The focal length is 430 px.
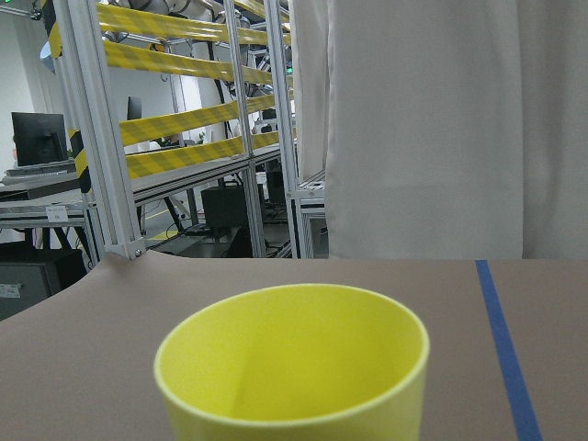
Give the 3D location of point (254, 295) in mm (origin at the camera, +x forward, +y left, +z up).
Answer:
(157, 14, -27)

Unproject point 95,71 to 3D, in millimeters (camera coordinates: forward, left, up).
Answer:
(458, 214, 163)

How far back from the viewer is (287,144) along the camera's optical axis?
1.05 m

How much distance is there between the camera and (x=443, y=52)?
2.943 feet

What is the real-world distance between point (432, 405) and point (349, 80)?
0.85m

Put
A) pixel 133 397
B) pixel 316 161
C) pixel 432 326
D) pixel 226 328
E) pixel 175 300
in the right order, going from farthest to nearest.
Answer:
pixel 316 161 > pixel 175 300 > pixel 432 326 > pixel 133 397 > pixel 226 328

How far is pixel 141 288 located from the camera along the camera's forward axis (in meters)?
0.43

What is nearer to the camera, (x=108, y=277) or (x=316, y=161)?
(x=108, y=277)

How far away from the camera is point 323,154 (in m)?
1.29

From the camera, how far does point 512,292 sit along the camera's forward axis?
0.34 metres

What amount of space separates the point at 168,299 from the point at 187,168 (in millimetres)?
1551

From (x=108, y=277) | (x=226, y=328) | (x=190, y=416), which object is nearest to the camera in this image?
(x=190, y=416)

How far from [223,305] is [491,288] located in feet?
0.89

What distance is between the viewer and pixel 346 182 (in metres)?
1.01

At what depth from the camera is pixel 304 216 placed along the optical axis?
108.2cm

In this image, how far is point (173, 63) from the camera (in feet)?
5.82

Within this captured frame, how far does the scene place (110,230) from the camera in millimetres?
494

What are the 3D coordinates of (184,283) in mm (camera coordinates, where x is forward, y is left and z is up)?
(432, 111, -62)

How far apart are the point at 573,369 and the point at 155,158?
1.59 m

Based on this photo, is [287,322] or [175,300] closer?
[287,322]

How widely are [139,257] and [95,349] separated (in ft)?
0.66

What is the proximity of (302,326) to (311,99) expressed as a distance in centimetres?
113.4

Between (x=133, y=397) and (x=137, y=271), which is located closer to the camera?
(x=133, y=397)
